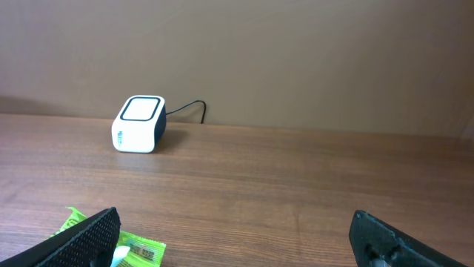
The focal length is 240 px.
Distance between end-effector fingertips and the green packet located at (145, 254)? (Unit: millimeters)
234 mm
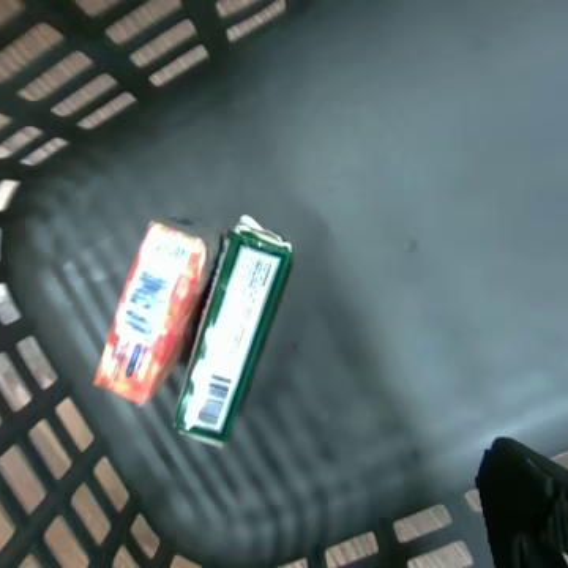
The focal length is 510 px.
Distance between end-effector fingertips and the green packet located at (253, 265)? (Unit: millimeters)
123 mm
